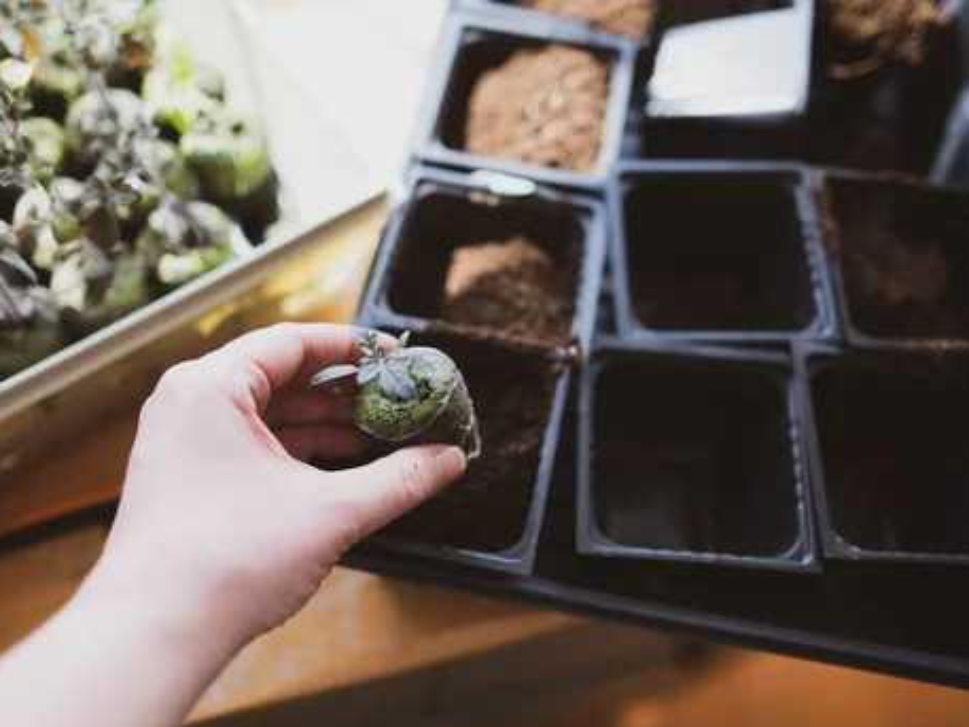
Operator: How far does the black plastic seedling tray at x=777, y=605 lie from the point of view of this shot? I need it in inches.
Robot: 18.8 inches.
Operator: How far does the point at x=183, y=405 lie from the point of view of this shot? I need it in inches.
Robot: 14.3 inches.
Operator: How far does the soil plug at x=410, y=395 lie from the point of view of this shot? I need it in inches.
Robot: 15.2 inches.
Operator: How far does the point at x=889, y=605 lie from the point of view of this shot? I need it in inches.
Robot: 19.2 inches.
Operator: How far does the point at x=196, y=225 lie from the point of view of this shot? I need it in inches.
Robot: 19.7 inches.
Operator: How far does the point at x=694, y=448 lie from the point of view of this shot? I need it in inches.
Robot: 21.0 inches.
